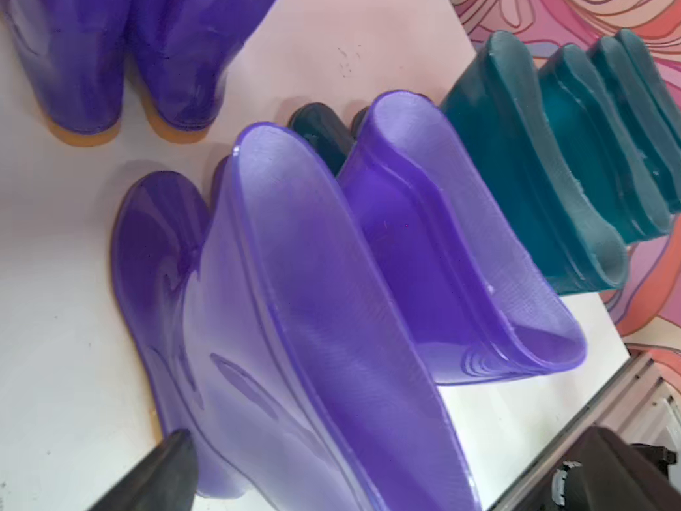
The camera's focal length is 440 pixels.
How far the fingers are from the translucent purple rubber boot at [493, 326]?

0.119 m

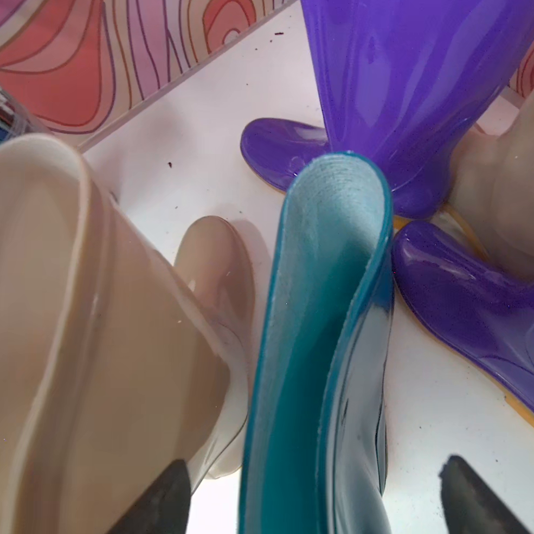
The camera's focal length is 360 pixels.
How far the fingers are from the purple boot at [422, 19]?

0.228 m

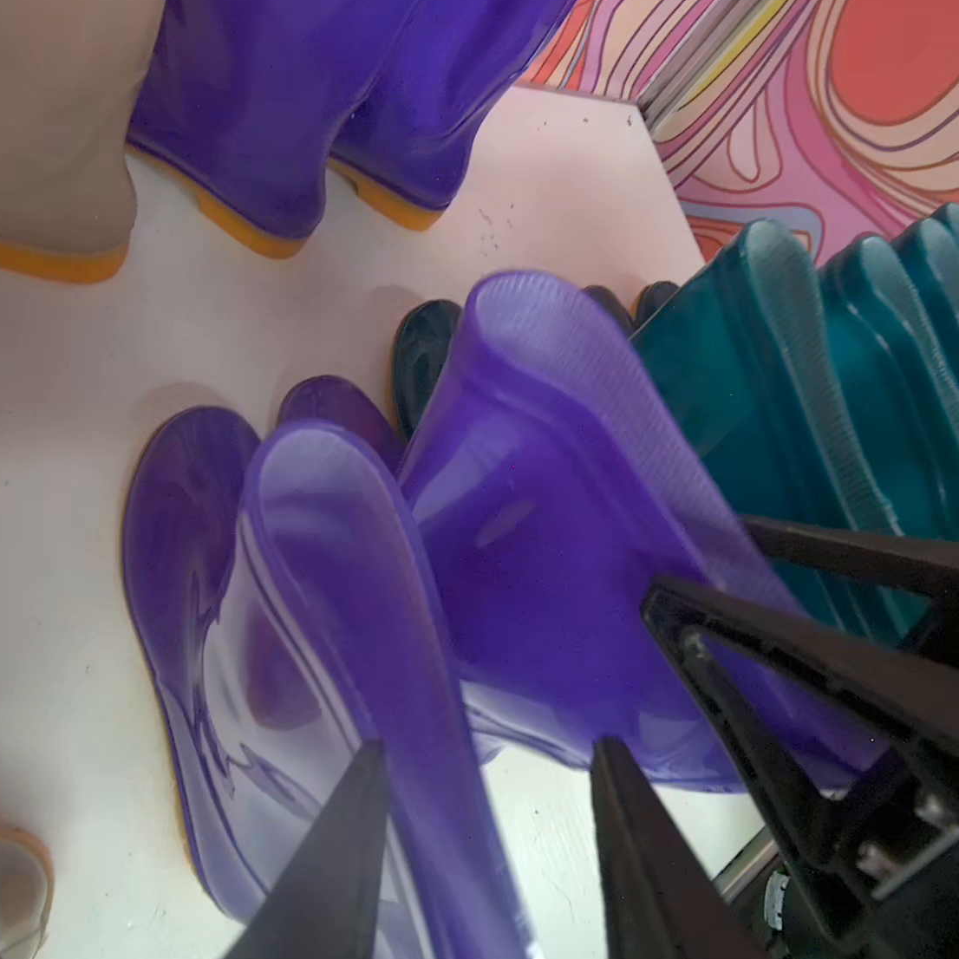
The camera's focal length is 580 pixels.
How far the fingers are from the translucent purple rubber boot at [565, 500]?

0.088 m

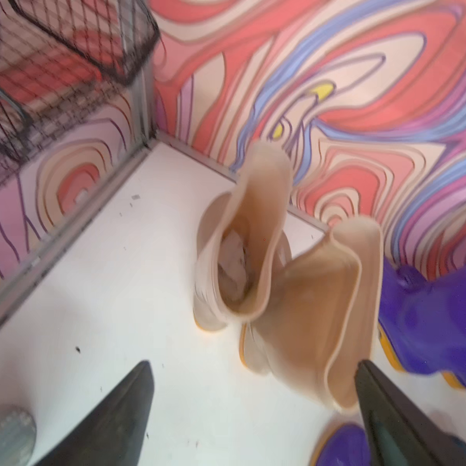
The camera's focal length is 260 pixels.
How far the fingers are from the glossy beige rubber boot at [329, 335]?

0.135 m

